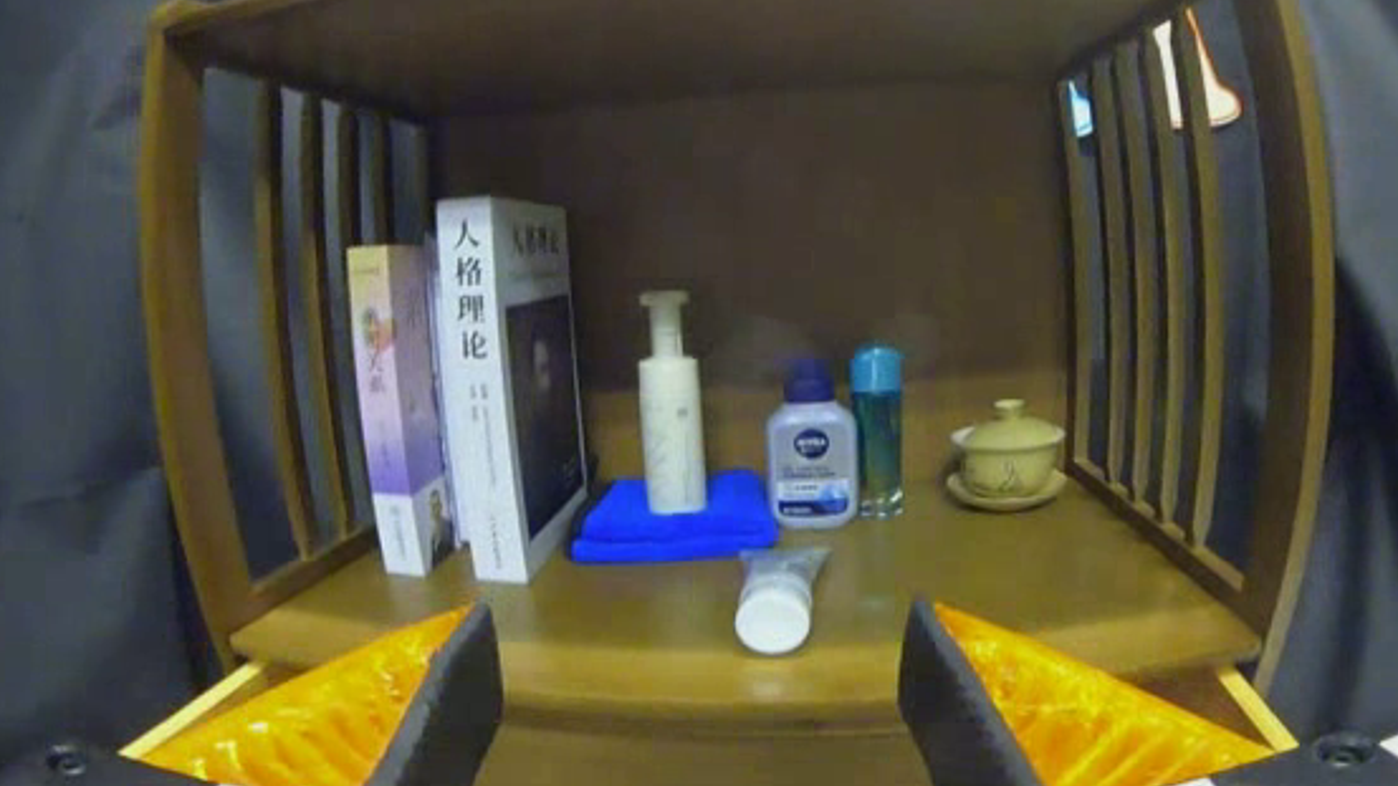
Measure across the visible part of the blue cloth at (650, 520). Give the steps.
Actual size ≈ 12.4 cm
Edges: (580, 528), (766, 508)
Size in pixels = √((766 − 580)² + (528 − 508)²) = 187 px
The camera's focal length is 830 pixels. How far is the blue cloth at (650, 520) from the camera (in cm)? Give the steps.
Distance from the camera = focal length × actual size / size in pixels = 830 × 12.4 / 187 = 55.0 cm
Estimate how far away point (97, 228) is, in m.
0.80
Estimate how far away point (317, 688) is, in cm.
10.2
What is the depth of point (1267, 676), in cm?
27.9
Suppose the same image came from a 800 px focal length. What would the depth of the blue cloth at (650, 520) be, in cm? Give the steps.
Distance from the camera = focal length × actual size / size in pixels = 800 × 12.4 / 187 = 53.0 cm
